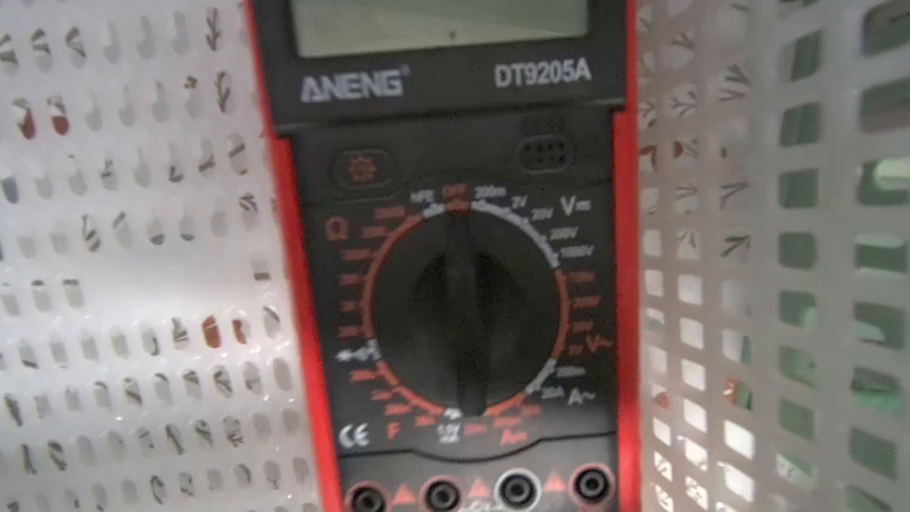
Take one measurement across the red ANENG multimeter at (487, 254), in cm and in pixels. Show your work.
Actual size: about 8.0 cm
Opposite edges: (287, 258), (636, 252)
Apparent size = sqrt((636 - 287)^2 + (258 - 252)^2) = 349 px
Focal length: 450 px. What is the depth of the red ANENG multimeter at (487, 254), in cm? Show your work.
Depth = focal length * actual size / apparent size = 450 * 8.0 / 349 = 10.3 cm
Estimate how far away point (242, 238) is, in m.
0.13
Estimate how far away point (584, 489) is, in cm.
11.4
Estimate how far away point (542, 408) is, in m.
0.11
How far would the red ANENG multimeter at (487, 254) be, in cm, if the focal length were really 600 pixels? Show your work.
Depth = focal length * actual size / apparent size = 600 * 8.0 / 349 = 13.8 cm
